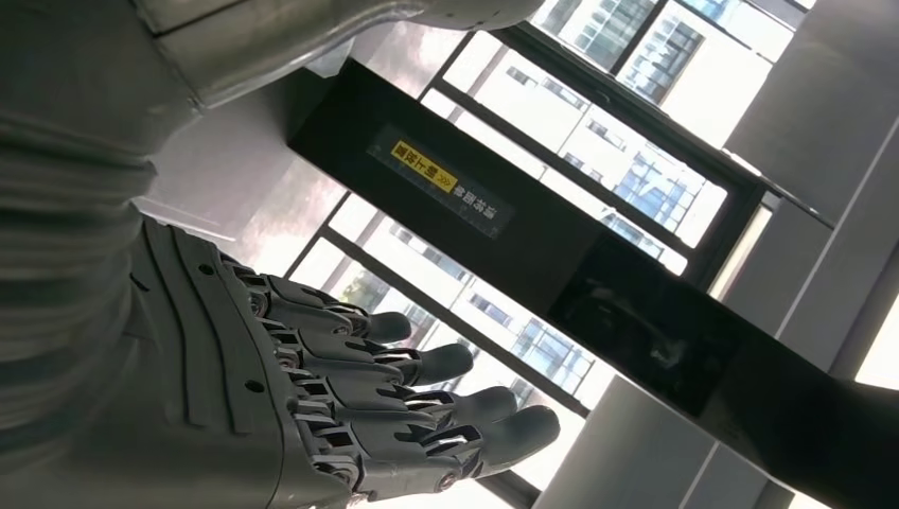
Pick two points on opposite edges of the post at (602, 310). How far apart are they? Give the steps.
True size ~ 13.9 cm
Edges: (581, 345), (639, 249)
Size in pixels = sqrt((639 - 581)**2 + (345 - 249)**2) = 112 px
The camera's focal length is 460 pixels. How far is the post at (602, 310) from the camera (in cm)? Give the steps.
Depth = focal length * true size / size in pixels = 460 * 13.9 / 112 = 57.1 cm
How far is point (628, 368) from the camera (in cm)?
55.3
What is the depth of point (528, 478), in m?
2.198
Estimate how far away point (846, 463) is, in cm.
48.0
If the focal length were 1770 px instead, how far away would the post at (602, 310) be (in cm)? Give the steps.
Depth = focal length * true size / size in pixels = 1770 * 13.9 / 112 = 219.7 cm
